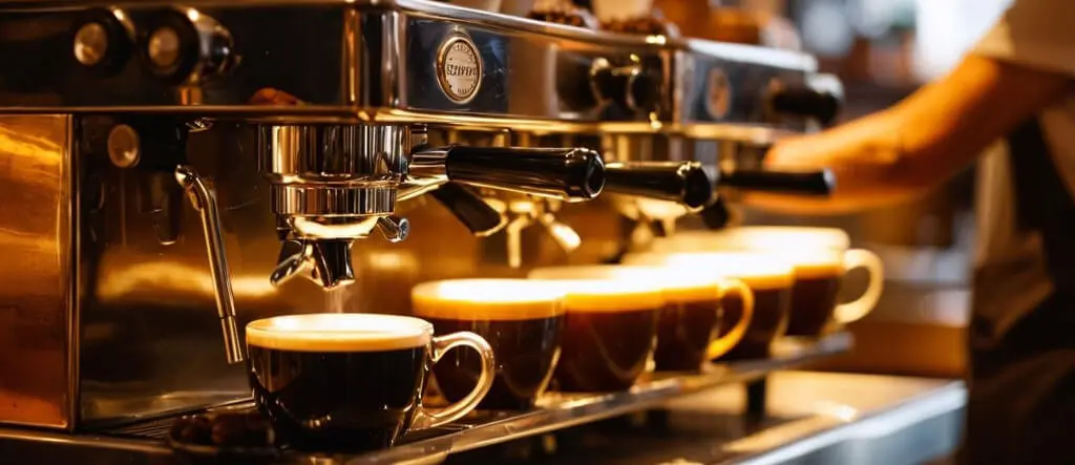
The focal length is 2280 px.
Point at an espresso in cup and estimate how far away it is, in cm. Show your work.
Pixel: (352, 378)
Opposite edges: (251, 376), (491, 378)
Size in pixels = √((491 − 251)² + (378 − 376)²) = 240 px
Physical size ≈ 11.3 cm
Depth = focal length × physical size / size in pixels = 2280 × 11.3 / 240 = 107.3 cm
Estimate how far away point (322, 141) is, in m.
1.07
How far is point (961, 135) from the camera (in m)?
1.56
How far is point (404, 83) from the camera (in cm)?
105.9
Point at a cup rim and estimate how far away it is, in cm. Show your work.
Pixel: (339, 332)
Opposite edges: (247, 332), (431, 332)
Size in pixels = 431 − 247 = 184 px
Physical size ≈ 8.8 cm
Depth = focal length × physical size / size in pixels = 2280 × 8.8 / 184 = 109.0 cm
